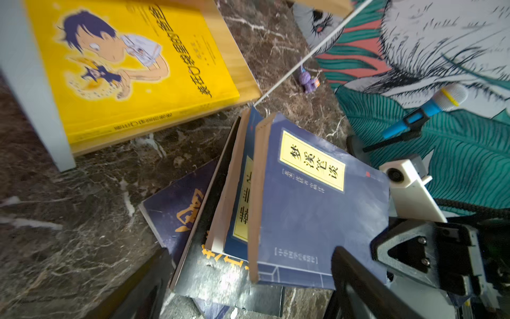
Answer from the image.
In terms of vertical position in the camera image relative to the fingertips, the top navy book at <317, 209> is further up.
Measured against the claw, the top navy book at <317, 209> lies right.
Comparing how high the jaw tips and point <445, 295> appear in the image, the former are higher.
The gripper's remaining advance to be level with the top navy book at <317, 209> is 6.5 cm.
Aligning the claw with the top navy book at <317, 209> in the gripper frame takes 6.3 cm to the right and 3.0 cm down.
